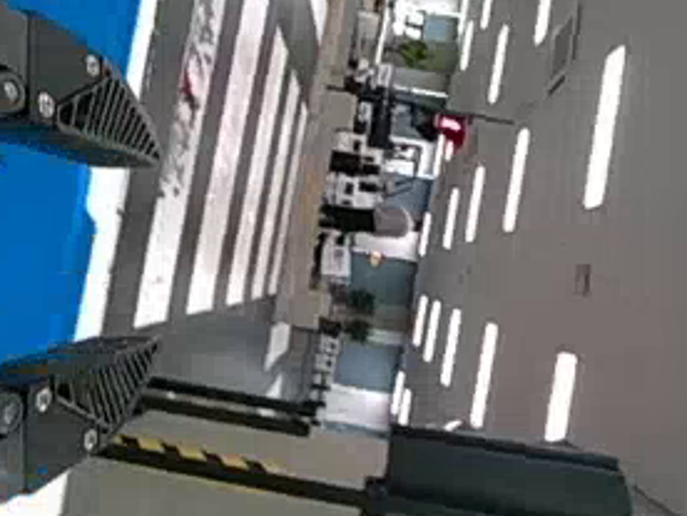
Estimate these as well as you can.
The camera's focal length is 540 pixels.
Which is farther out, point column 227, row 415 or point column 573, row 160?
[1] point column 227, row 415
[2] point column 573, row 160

[2] point column 573, row 160

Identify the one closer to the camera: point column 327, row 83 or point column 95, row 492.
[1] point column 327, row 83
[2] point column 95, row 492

[2] point column 95, row 492

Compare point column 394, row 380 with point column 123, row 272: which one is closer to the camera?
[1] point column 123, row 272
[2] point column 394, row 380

[1] point column 123, row 272

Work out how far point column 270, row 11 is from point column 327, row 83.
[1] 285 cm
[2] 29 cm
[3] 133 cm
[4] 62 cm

[1] 285 cm

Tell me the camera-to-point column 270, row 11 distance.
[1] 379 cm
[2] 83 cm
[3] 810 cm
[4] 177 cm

[1] 379 cm

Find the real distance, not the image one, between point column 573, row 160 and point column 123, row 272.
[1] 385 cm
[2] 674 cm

[1] 385 cm

